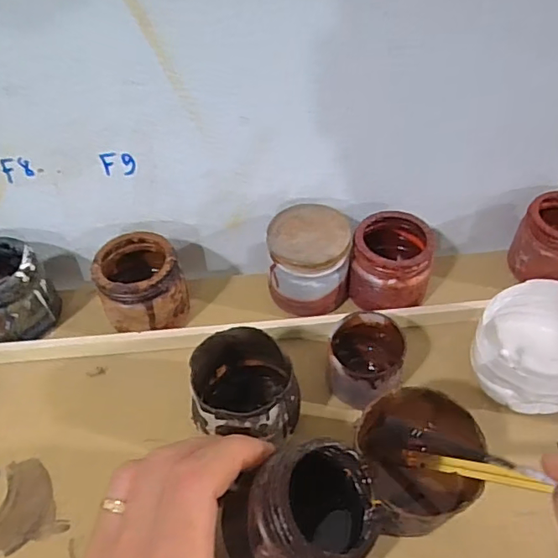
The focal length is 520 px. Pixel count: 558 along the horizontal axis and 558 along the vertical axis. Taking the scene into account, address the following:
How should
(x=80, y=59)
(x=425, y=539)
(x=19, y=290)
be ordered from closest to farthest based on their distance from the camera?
(x=425, y=539) < (x=80, y=59) < (x=19, y=290)

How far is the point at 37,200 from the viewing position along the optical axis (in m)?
0.358

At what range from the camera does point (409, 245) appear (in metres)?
0.369

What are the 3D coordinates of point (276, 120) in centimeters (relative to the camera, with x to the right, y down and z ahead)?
(-0.1, -10.0, 33.2)

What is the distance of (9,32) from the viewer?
288mm

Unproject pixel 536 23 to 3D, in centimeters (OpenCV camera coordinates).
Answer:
(15.2, -15.0, 30.6)

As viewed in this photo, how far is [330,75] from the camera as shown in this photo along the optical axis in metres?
0.314

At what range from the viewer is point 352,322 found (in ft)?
1.074

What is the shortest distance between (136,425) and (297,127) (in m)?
0.216

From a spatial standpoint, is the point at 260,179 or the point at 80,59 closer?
the point at 80,59

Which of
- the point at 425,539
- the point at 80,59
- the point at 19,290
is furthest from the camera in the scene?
the point at 19,290

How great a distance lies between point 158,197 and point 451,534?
27.7 cm

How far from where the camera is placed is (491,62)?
12.66 inches

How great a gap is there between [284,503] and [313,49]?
0.241m

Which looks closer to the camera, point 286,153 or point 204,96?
point 204,96

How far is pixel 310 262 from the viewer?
331 millimetres

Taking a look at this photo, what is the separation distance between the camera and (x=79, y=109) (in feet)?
1.050

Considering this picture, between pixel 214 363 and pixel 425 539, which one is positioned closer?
pixel 425 539

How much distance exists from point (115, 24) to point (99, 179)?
0.100 m

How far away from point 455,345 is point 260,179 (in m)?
0.178

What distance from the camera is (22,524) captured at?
11.30 inches

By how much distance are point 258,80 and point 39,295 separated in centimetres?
20.0

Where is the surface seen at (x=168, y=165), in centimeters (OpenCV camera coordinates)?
(-7.3, -7.4, 34.9)
